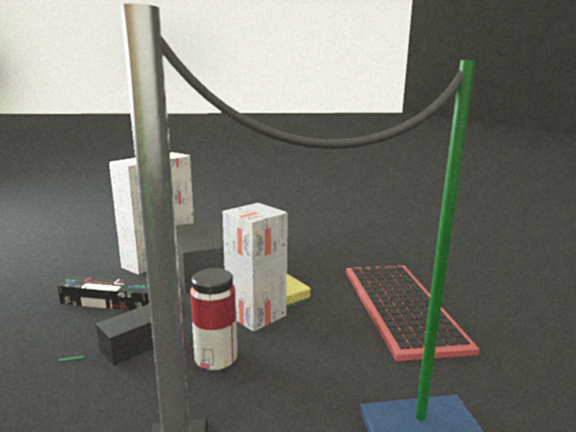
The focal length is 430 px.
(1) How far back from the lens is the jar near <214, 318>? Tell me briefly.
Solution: Maybe 22.5 inches.
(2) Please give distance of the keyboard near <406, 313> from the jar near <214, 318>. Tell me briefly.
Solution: It comes to 13.3 inches.
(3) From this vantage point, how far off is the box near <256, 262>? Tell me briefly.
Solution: I'd say 26.1 inches.
